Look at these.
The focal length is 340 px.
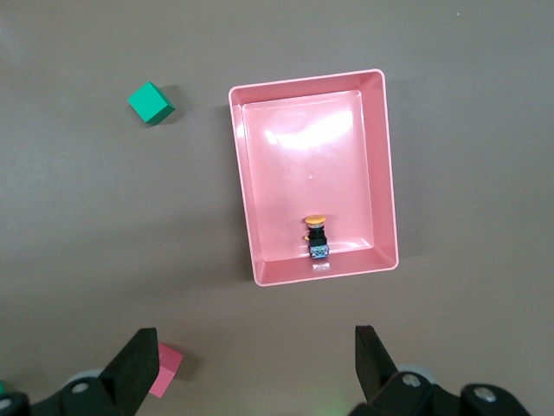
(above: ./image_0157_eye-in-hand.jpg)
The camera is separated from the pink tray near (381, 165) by 57.7 cm.
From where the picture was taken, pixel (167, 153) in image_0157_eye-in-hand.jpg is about 62.1 cm away.
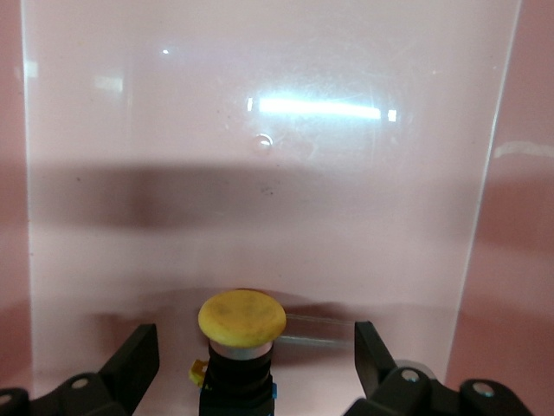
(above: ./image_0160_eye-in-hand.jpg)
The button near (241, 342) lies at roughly 14.0 cm from the camera.
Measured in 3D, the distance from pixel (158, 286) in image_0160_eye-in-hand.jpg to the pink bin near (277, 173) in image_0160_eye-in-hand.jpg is 8.5 cm.
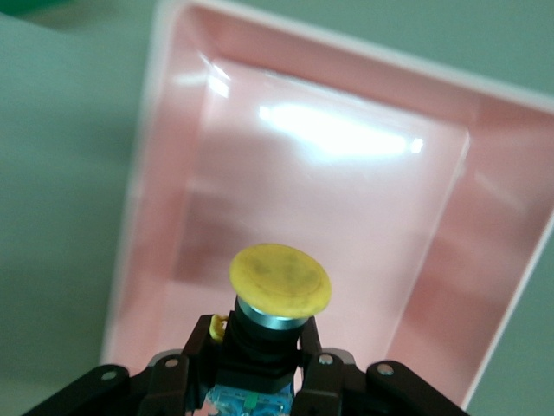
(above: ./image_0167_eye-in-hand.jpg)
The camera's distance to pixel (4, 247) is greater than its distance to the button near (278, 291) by 17.8 cm.
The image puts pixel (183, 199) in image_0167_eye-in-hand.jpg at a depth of 28.8 cm.
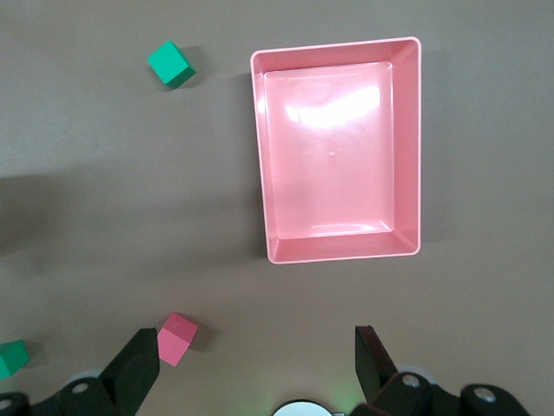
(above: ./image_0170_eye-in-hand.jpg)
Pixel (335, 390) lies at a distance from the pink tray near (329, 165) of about 48.3 cm.
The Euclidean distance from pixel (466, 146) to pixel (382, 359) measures 57.8 cm.
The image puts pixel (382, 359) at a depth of 11.8 cm.
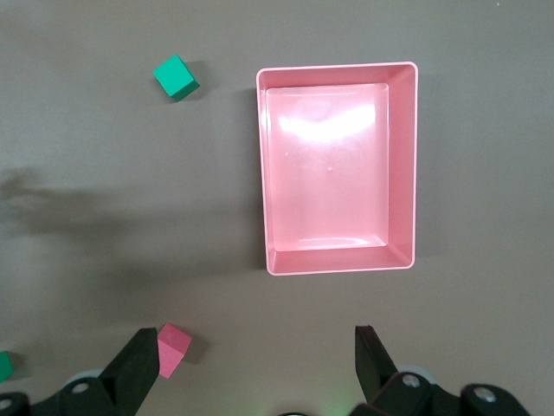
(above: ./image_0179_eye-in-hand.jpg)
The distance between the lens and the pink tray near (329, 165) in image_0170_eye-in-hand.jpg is 60.6 cm.
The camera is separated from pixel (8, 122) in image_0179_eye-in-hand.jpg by 60.3 cm.
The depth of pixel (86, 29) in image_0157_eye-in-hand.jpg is 58.1 cm.
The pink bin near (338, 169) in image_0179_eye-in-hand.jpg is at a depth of 62.1 cm.
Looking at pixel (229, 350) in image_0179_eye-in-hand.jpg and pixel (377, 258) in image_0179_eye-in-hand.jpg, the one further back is pixel (229, 350) in image_0179_eye-in-hand.jpg.
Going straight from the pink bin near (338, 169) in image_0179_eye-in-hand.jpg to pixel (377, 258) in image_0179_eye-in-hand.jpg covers 17.7 cm.
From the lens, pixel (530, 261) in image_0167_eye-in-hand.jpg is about 20.8 cm away.
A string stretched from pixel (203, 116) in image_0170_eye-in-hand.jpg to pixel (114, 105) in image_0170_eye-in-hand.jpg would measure 16.3 cm.
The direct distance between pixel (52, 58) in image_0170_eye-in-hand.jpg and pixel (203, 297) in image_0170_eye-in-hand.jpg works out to 51.2 cm.
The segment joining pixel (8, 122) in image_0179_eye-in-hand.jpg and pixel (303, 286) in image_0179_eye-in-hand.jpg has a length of 62.7 cm.
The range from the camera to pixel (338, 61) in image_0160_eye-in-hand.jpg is 15.3 cm.
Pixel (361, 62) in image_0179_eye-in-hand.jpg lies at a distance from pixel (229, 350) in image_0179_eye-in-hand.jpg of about 61.2 cm.
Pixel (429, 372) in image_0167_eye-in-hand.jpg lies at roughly 27.1 cm from the camera.
